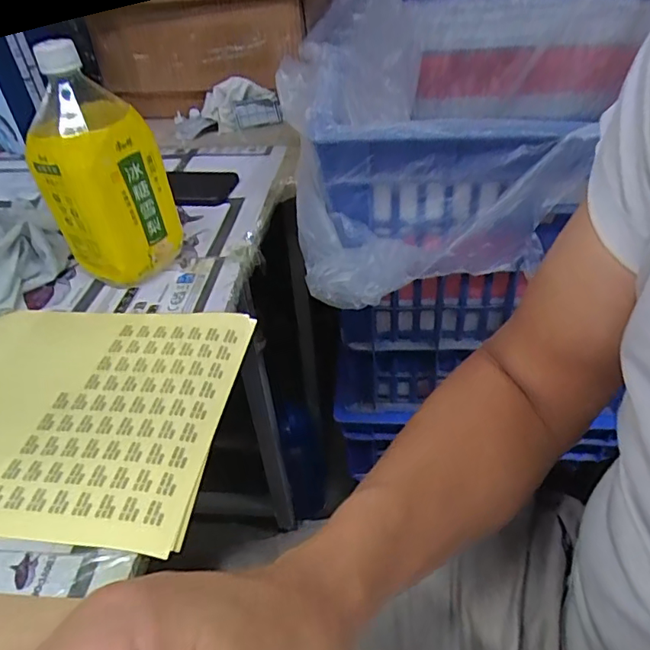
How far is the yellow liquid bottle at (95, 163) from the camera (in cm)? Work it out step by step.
Edge pixels: (36, 43), (153, 275)
True size ≈ 22.5 cm
Apparent size = sqrt((153 - 36)^2 + (275 - 43)^2) = 260 px
Focal length ≈ 530 px
Distance = focal length * true size / apparent size = 530 * 22.5 / 260 = 45.9 cm
